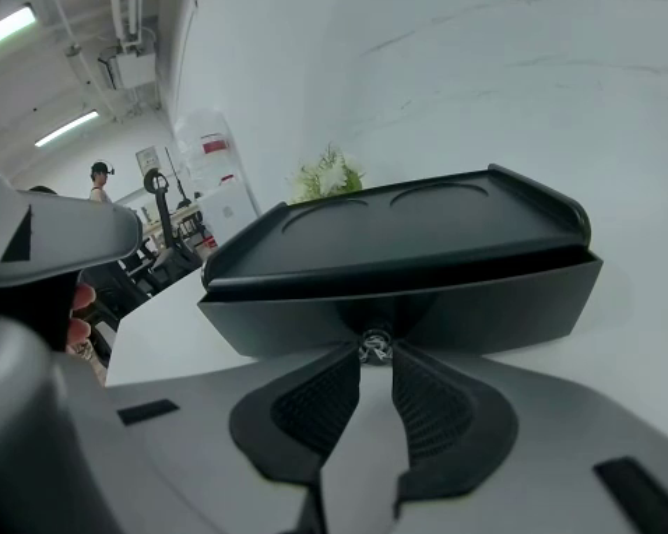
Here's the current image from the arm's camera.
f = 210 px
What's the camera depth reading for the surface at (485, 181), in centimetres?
13.0 centimetres.

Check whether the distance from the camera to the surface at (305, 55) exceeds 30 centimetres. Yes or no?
Yes.

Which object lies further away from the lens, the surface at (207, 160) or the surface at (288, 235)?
The surface at (207, 160).

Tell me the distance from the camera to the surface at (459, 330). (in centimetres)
9.9 centimetres.

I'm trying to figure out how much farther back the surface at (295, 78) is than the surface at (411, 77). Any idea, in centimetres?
19.5 centimetres.

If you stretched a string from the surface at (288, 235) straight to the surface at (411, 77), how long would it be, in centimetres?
35.8 centimetres.

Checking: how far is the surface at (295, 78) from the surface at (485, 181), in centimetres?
60.5 centimetres.

